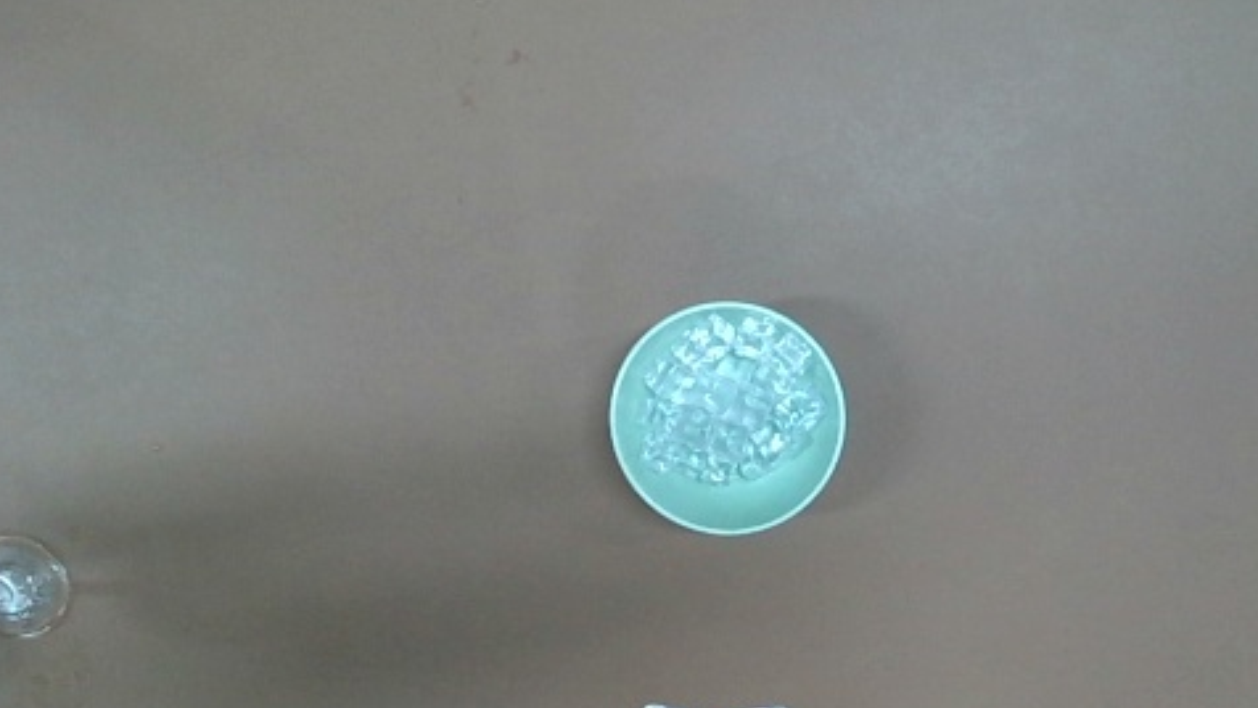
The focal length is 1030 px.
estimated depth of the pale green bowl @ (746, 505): 60.6 cm.
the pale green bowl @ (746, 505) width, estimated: 13.4 cm.
